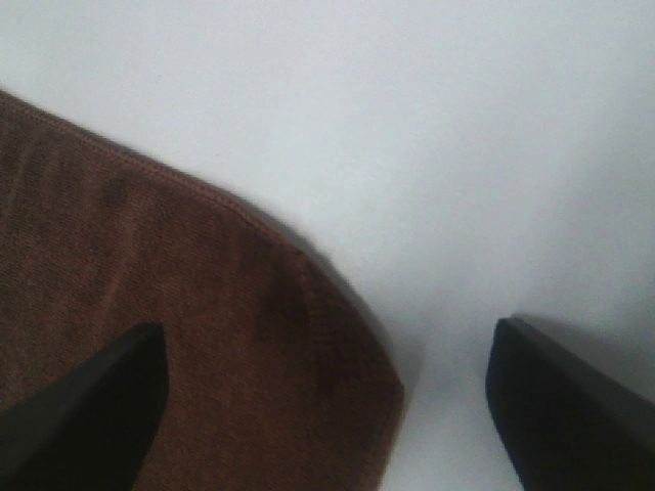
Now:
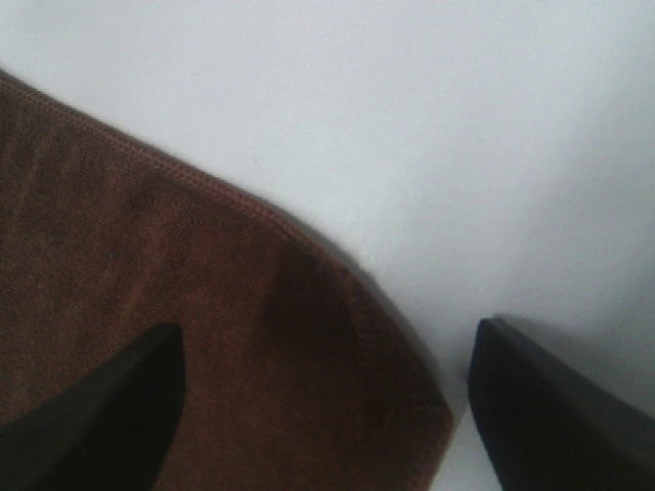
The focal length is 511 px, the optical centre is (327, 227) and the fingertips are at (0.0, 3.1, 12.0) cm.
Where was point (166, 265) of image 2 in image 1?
[140, 256]
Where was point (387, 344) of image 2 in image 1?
[337, 319]
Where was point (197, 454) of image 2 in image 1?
[176, 435]
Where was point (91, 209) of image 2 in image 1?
[72, 207]
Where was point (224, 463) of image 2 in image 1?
[201, 443]
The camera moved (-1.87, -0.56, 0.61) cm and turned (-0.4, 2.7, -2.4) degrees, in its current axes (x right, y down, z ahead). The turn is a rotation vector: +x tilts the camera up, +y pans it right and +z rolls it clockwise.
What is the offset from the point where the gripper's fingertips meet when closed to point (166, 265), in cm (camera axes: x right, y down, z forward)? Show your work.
Same point in image 1: (140, 256)
Lens distortion: small
Without the rotation = (140, 256) rotated by (0.4, -2.7, 2.4) degrees = (111, 244)
Disparity in x = 111 - 166 = -55 px
Pixels from centre = 111 - 327 = -216 px
Depth = (focal length × move right - pixels from centre × move ahead) / disparity = (511 × (-1.87) - (-216) × 0.61) / (-55) = (-955.57 - (-131.76)) / (-55) = -823.81 / (-55) = 15.0 cm
Right of the camera = (x - centre x) × depth / focal length = (166 - 327) × 15.0 / 511 = -4.7 cm
Down from the camera = (y - centre y) × depth / focal length = (265 - 227) × 15.0 / 511 = 1.1 cm
Offset = (right, down, depth) - fingertips = (-4.7, 1.1, 15.0) - (0.0, 3.1, 12.0) = (-4.7, -2.0, 3.0) cm
Would the fingertips close on that exact spot? no
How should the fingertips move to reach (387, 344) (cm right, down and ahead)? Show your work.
Same point in image 1: (337, 319)
Lens distortion: small
Without the rotation = (337, 319) rotated by (0.4, -2.7, 2.4) degrees = (309, 315)
Disparity in x = 309 - 387 = -78 px
Pixels from centre = 309 - 327 = -18 px
Depth = (focal length × move right - pixels from centre × move ahead) / disparity = (511 × (-1.87) - (-18) × 0.61) / (-78) = (-955.57 - (-10.98)) / (-78) = -944.59 / (-78) = 12.1 cm
Right of the camera = (x - centre x) × depth / focal length = (387 - 327) × 12.1 / 511 = 1.4 cm
Down from the camera = (y - centre y) × depth / focal length = (344 - 227) × 12.1 / 511 = 2.8 cm
Offset = (right, down, depth) - fingertips = (1.4, 2.8, 12.1) - (0.0, 3.1, 12.0) = (1.4, -0.3, 0.1) cm
Would the fingertips close on that exact spot? yes
